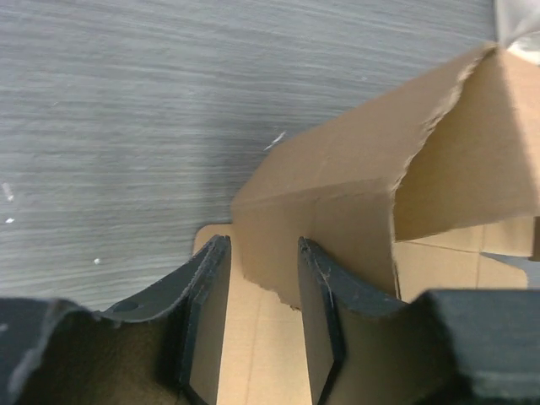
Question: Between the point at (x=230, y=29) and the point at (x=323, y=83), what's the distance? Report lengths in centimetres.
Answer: I get 9.0 centimetres.

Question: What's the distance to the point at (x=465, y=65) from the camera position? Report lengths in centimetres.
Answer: It's about 11.3 centimetres away.

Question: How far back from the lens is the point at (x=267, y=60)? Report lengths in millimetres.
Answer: I'd estimate 272 millimetres.

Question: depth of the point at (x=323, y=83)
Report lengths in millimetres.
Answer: The depth is 292 millimetres.

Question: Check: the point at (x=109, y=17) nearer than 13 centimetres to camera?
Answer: nope

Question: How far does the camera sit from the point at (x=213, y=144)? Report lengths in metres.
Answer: 0.252 metres.

